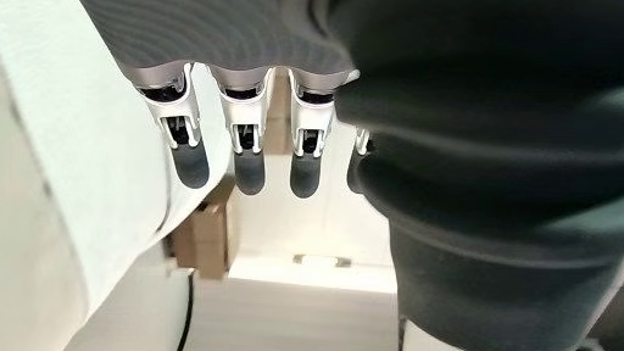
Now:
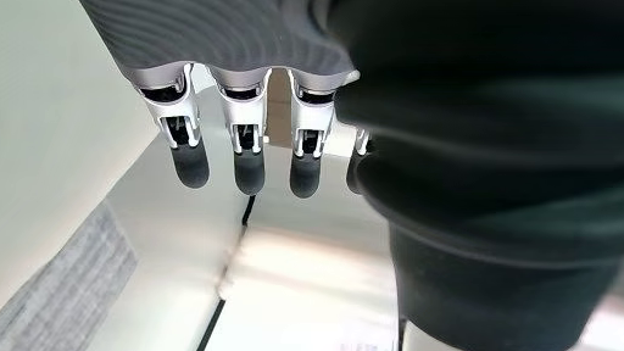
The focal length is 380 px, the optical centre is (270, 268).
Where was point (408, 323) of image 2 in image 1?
on the gripper
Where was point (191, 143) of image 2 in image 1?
on the gripper
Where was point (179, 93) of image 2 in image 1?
on the gripper
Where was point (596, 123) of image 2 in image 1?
on the gripper
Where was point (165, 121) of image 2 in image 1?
on the gripper
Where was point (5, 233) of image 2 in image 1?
out of view
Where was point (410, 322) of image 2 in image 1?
on the gripper
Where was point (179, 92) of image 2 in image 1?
on the gripper
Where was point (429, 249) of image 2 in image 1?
on the gripper
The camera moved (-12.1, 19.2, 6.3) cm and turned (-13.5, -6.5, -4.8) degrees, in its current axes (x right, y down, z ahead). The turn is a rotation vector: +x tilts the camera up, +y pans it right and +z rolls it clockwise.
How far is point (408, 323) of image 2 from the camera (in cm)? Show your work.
In image 1: it moves with the camera, so can't triangulate
Depth ≈ 7.2 cm
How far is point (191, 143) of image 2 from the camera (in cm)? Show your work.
In image 1: it moves with the camera, so can't triangulate
Depth ≈ 15.7 cm
